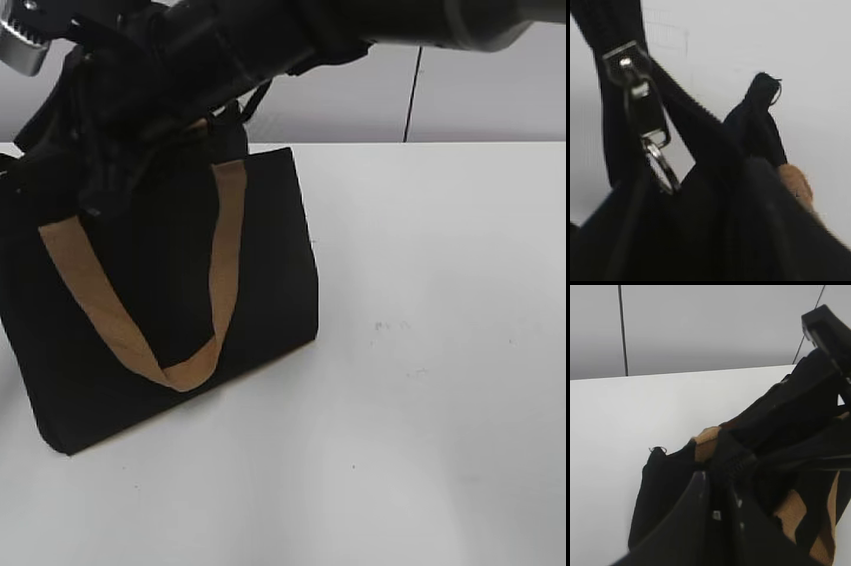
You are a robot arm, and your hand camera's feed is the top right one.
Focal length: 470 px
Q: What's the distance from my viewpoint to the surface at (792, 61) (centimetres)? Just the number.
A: 42.3
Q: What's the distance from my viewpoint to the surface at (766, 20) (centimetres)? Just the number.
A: 44.4
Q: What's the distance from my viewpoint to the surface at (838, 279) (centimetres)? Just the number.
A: 7.3
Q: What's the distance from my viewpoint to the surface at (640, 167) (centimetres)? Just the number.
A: 11.4
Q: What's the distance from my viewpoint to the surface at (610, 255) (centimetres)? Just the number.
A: 8.0
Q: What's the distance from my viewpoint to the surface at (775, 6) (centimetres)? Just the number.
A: 45.7
